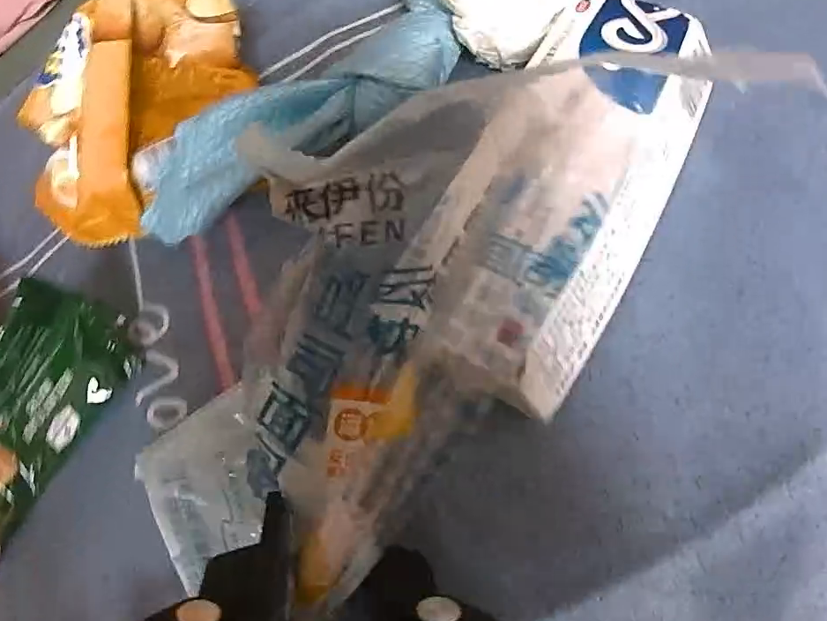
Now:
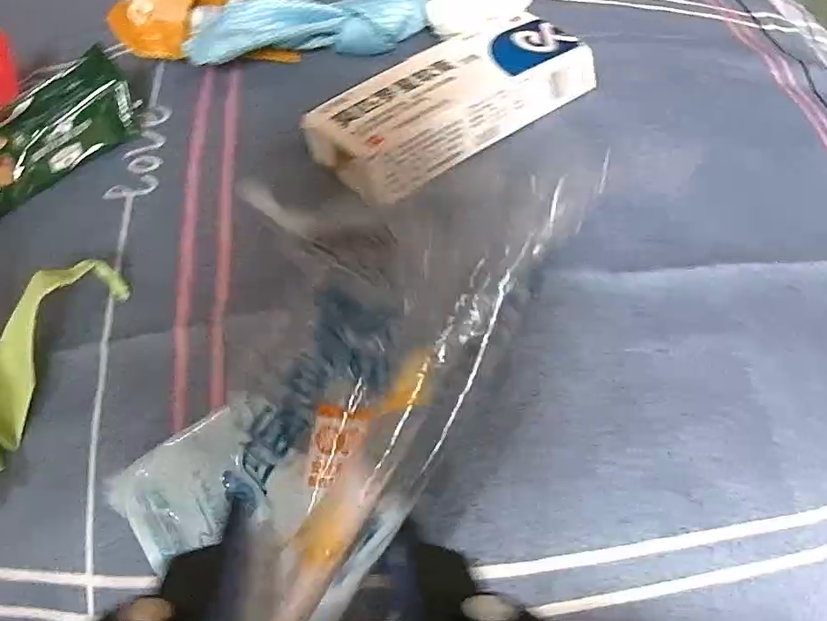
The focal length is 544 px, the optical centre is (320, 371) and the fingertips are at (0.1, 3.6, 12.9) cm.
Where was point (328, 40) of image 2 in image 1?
[341, 129]
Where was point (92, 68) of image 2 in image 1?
[37, 306]
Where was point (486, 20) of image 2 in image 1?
[549, 22]
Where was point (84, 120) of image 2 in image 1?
[61, 373]
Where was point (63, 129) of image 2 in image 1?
[43, 391]
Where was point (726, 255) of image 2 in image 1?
out of view
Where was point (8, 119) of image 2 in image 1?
out of view
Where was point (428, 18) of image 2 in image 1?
[467, 43]
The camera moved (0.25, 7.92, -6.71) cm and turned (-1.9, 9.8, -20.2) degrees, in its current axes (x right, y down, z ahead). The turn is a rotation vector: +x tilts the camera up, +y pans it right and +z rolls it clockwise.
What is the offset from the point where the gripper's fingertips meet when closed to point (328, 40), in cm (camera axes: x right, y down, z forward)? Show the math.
Match in image 1: (341, 129)
Lens distortion: too large to triangulate
Estimated depth ≈ 22.7 cm
Right of the camera ≈ 0.4 cm
Down from the camera ≈ -15.9 cm
From the fingertips = (right, down, depth) − fingertips = (0.4, -15.9, 22.7) − (0.1, 3.6, 12.9) = (0.3, -19.5, 9.8) cm
Between the fingers? no
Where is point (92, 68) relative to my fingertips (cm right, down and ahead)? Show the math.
Match in image 1: (37, 306)
Lens distortion: too large to triangulate
Estimated depth ≈ 20.9 cm
Right of the camera ≈ -10.7 cm
Down from the camera ≈ -14.1 cm
From the fingertips = (right, down, depth) − fingertips = (-10.7, -14.1, 20.9) − (0.1, 3.6, 12.9) = (-10.8, -17.7, 8.0) cm
Between the fingers? no
